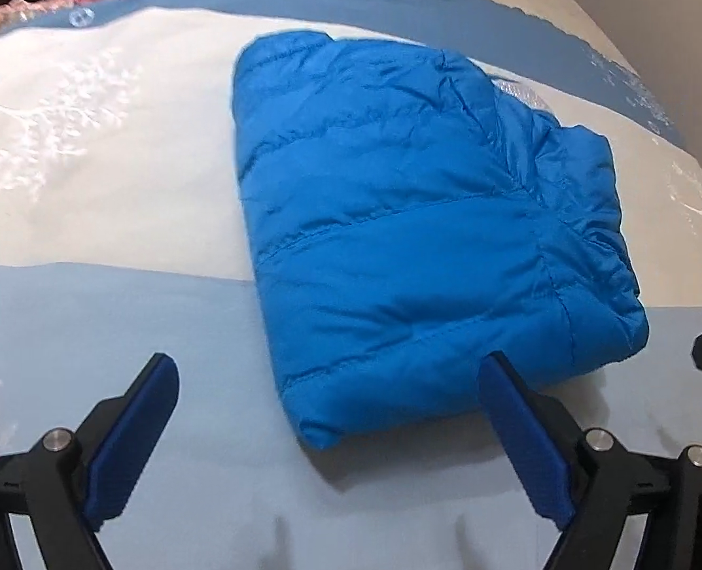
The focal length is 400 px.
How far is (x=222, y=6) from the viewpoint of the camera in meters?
0.369

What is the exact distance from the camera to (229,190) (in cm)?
26.5

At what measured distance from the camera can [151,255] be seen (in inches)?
9.13

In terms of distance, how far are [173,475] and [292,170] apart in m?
0.179

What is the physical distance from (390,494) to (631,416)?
0.216 meters

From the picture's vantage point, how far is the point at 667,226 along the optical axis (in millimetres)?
394

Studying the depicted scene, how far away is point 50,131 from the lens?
25.4cm

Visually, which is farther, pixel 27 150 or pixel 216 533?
pixel 27 150

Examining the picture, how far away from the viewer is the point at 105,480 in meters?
0.063

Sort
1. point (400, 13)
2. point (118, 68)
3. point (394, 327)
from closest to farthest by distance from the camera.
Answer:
point (394, 327) < point (118, 68) < point (400, 13)

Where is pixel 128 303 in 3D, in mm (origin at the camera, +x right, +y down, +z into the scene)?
(-133, 13, 216)

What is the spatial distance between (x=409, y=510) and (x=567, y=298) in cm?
14.2

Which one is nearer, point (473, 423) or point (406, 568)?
point (406, 568)

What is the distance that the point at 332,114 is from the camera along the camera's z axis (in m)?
0.220

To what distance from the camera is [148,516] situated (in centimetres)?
16.8

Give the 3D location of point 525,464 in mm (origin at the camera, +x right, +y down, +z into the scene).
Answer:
(42, 44, 84)

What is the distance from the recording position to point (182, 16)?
13.67 inches

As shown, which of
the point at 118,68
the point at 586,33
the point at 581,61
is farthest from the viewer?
the point at 586,33

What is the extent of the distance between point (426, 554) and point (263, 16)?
1.686ft

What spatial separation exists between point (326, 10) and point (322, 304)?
409 mm

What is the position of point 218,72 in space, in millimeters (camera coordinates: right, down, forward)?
(-120, -192, 316)

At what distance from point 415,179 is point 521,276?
0.073 m

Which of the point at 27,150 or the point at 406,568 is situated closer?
the point at 406,568
